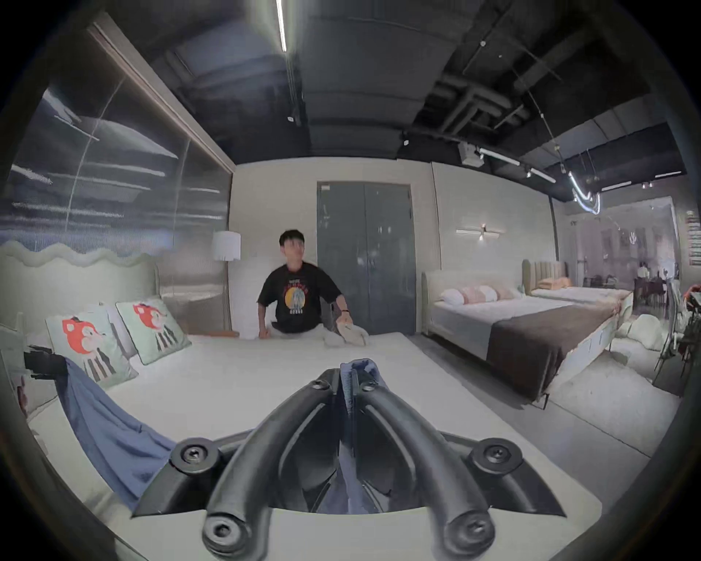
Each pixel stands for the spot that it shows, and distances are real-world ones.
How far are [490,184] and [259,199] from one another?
161.00 inches

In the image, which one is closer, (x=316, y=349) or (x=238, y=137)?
(x=316, y=349)

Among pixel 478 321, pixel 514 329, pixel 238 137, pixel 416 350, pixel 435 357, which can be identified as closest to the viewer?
pixel 416 350

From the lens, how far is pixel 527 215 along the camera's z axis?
10.436ft

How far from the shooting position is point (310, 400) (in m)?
0.077

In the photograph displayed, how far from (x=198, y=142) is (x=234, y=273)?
1.891 meters

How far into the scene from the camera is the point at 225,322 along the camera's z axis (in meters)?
2.553

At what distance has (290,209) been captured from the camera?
2835mm

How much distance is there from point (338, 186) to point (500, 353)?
114.40 inches

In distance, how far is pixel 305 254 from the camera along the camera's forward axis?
287.2 centimetres

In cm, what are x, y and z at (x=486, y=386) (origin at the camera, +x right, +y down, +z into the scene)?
(111.2, 85.7, 132.7)

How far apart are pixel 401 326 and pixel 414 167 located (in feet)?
8.405

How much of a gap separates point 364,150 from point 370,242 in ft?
4.736

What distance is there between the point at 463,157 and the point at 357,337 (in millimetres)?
3719

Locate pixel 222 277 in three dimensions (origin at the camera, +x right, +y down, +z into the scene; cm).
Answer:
(-180.5, -6.1, 257.5)

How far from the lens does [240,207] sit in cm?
276.0

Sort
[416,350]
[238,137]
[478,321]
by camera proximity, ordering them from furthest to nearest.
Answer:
[238,137]
[478,321]
[416,350]

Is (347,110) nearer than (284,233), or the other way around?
(284,233)

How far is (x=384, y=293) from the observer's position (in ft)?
9.863

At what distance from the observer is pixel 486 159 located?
3.092 meters

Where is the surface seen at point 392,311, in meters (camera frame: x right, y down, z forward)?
(0.622, 0.447, 3.028)

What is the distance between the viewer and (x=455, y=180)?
3.027m

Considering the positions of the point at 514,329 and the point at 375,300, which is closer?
the point at 514,329
